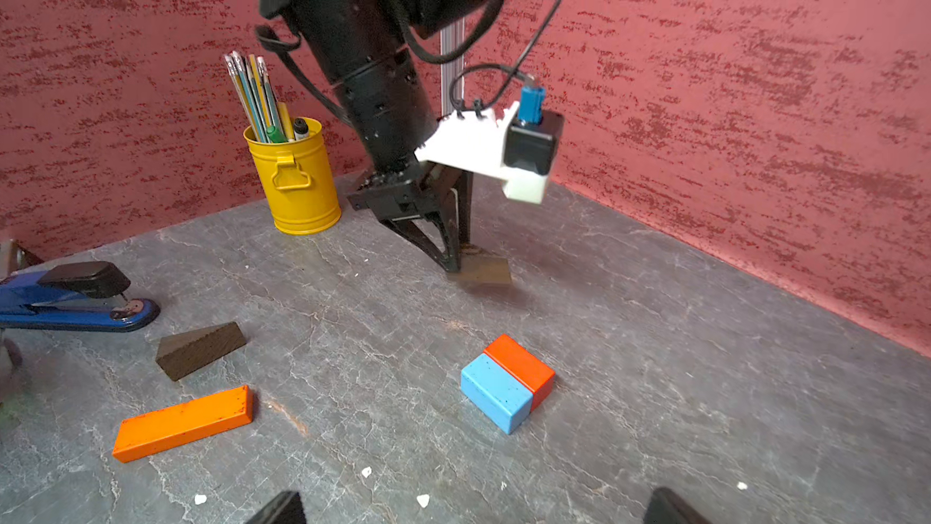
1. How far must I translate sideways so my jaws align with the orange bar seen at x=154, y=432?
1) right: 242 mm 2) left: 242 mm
2)
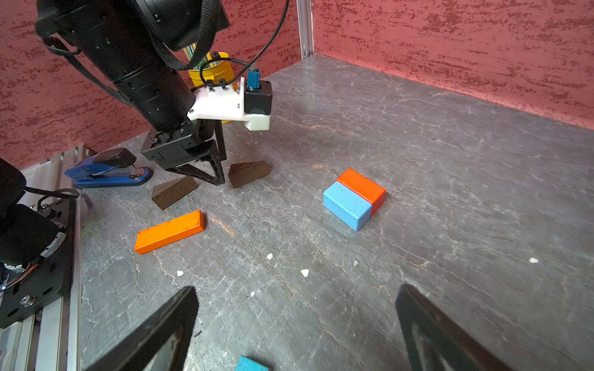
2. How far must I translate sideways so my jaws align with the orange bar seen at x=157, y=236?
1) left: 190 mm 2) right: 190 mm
1)
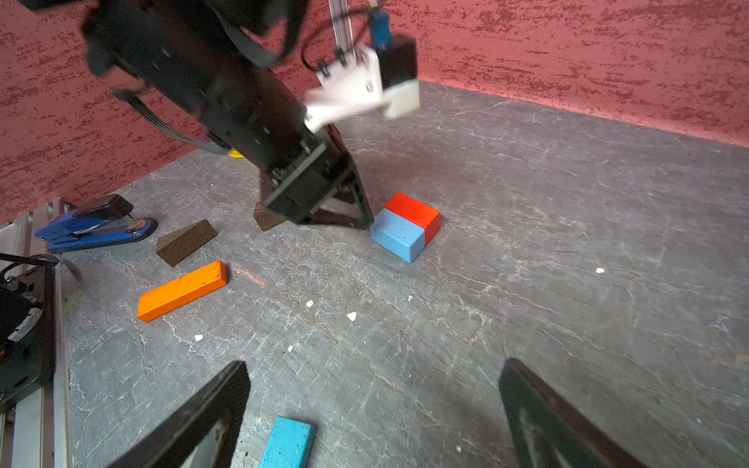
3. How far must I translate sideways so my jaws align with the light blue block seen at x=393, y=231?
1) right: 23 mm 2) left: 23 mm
1)
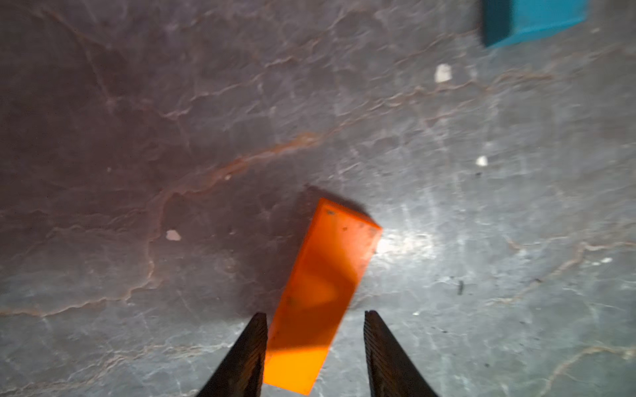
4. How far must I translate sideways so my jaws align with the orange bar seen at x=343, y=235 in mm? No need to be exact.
right: 12 mm
